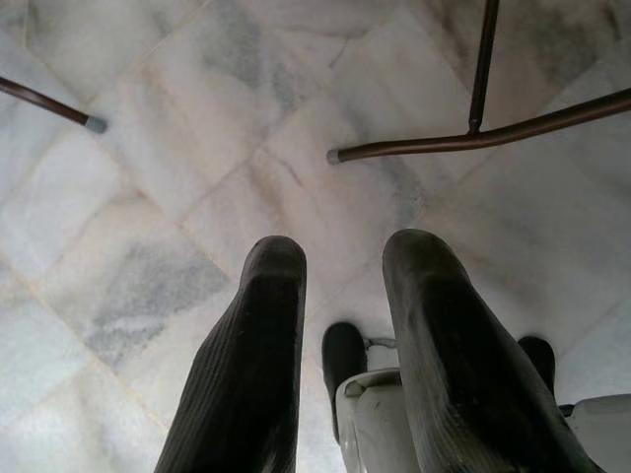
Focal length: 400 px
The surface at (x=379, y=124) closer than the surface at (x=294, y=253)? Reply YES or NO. NO
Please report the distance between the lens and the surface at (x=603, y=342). 0.644 m
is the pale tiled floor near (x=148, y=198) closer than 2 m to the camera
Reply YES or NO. YES
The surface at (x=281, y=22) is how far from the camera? 0.718 m
